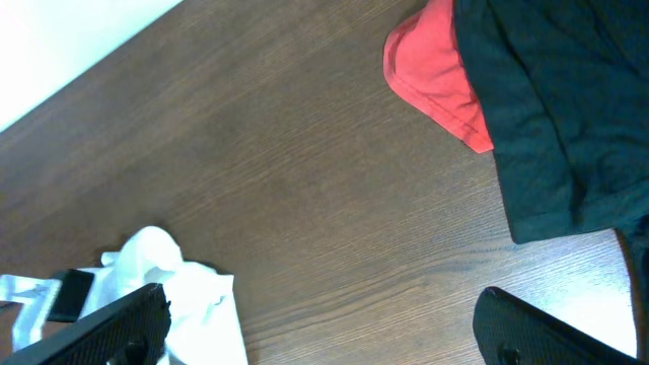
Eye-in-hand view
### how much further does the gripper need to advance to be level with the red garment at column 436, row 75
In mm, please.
around 271 millimeters

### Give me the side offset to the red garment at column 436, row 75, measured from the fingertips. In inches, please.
4.5 inches to the right

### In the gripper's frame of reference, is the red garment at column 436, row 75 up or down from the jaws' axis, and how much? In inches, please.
1.2 inches up

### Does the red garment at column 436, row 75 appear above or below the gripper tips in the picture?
above

